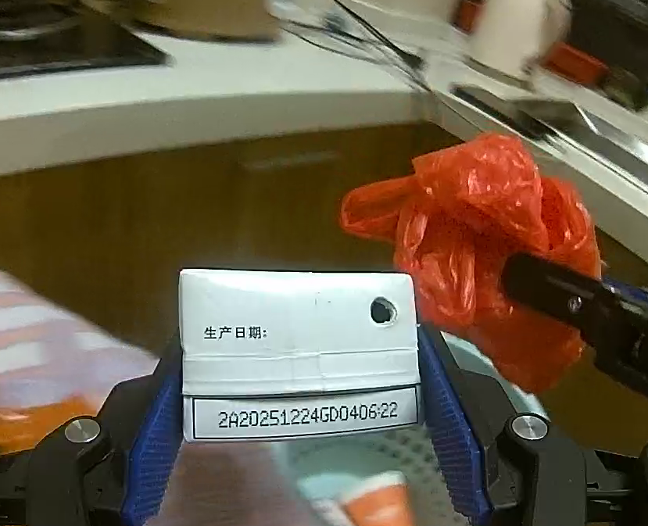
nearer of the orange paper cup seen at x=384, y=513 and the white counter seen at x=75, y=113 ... The white counter
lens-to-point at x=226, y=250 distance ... 584 mm
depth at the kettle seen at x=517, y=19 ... 812 mm
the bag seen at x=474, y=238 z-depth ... 183 mm
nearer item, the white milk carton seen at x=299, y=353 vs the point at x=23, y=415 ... The white milk carton seen at x=299, y=353
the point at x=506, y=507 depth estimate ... 68 mm
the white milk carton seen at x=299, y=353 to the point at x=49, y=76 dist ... 398 mm
